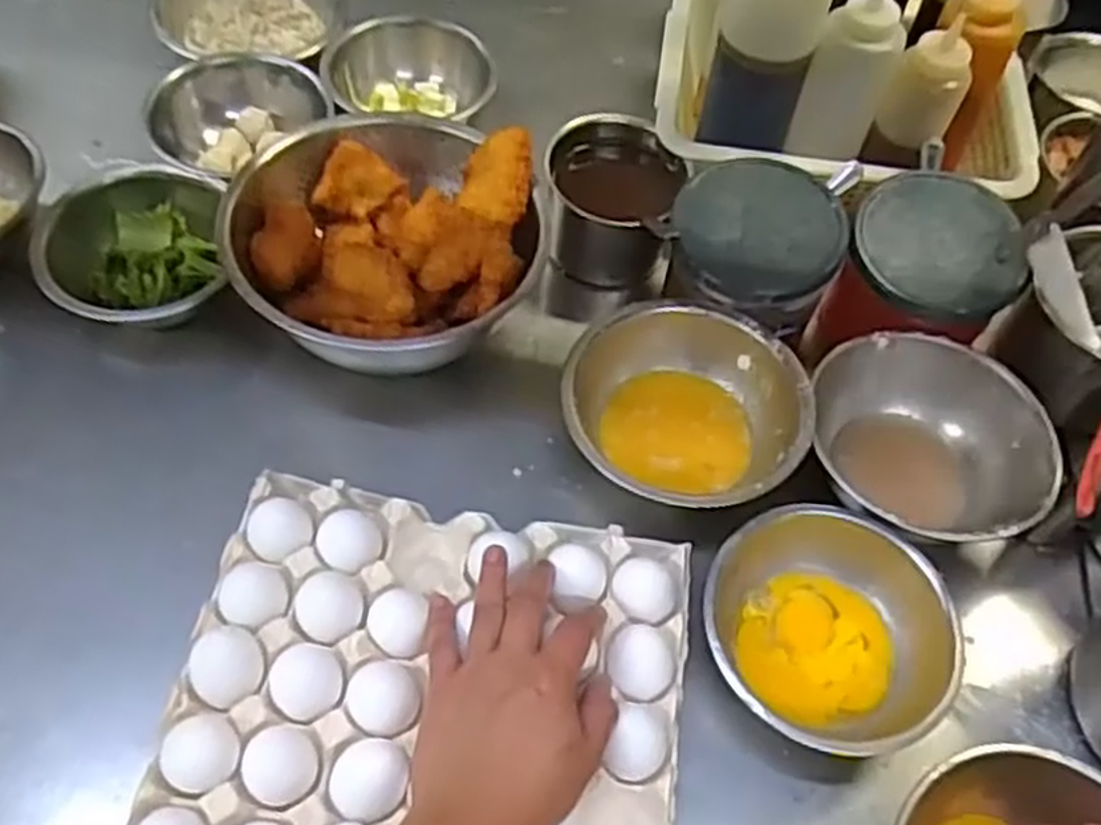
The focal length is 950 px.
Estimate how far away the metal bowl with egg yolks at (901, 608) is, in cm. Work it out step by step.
Opposite edges: (704, 629), (961, 629)
Actual size ≈ 16.2 cm
Size in pixels = 961 − 704 = 257 px
Distance = focal length × actual size ÷ size in pixels = 950 × 16.2 ÷ 257 = 59.9 cm
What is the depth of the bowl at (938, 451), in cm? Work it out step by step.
Opposite edges: (813, 443), (1059, 443)
Actual size ≈ 17.9 cm
Size in pixels = 1059 − 813 = 246 px
Distance = focal length × actual size ÷ size in pixels = 950 × 17.9 ÷ 246 = 69.1 cm
